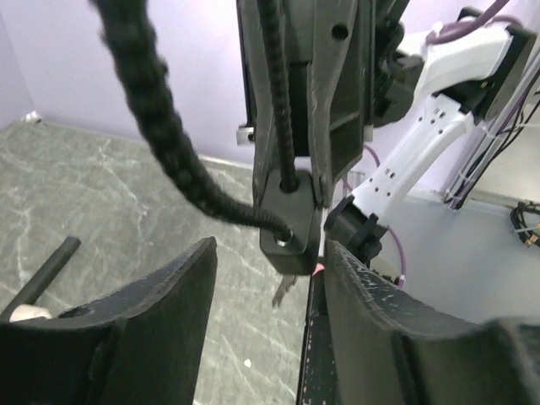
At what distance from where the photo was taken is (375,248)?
1.750ft

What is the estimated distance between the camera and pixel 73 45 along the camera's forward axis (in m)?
0.76

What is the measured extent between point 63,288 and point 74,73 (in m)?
0.49

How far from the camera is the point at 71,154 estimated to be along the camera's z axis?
0.77 meters

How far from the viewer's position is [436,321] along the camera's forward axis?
69 mm

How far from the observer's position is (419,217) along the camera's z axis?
771 mm

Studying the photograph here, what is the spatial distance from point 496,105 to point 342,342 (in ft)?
1.57

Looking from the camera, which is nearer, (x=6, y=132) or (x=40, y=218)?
(x=40, y=218)

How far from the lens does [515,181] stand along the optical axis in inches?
37.91

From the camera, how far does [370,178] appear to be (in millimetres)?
527

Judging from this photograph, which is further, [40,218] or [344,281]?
[40,218]

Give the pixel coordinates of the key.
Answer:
(283, 289)

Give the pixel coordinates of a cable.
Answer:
(155,126)

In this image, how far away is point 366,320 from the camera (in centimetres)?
7.5

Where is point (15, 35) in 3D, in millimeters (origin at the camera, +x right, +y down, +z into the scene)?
(-525, -346, 768)

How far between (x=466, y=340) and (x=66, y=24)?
2.935 ft

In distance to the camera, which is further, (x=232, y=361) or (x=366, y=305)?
(x=232, y=361)

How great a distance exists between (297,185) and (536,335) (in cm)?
10.2

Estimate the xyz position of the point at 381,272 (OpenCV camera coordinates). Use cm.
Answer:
(19.6, 12.2, 62.7)

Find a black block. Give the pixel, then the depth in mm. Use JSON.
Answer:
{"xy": [292, 221], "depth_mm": 126}
